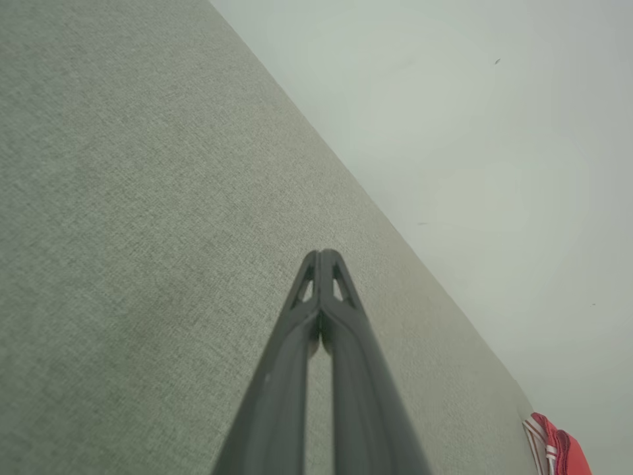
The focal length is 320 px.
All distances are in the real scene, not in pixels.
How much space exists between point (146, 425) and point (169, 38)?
28.5 cm

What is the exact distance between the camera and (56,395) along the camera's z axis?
108 mm

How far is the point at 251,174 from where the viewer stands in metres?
0.25

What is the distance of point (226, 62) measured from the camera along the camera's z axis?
0.32 meters

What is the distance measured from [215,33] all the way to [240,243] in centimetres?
27.0

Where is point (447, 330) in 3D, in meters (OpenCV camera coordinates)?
(0.176, 0.124, 0.419)

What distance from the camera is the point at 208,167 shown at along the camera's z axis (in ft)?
0.70

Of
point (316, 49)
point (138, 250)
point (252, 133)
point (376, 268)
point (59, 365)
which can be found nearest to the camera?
point (59, 365)

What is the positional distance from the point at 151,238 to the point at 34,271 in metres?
0.05

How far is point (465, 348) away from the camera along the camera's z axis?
0.45 meters

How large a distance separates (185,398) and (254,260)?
0.09 metres

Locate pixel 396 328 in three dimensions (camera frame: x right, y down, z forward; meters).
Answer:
(0.077, 0.088, 0.300)

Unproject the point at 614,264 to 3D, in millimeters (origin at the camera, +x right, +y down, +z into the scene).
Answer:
(591, 52, 605)

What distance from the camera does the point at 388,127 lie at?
0.56 meters

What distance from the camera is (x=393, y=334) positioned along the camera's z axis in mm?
289

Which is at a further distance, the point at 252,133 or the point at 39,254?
the point at 252,133

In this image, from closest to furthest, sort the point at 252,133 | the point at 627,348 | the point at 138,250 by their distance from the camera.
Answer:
the point at 138,250 < the point at 252,133 < the point at 627,348

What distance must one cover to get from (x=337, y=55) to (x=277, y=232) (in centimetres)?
40.3

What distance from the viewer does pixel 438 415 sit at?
28.5 cm

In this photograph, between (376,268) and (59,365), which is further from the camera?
(376,268)

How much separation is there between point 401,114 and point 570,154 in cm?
29.1

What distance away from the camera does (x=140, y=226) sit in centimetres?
15.9

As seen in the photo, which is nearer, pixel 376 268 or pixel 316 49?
pixel 376 268
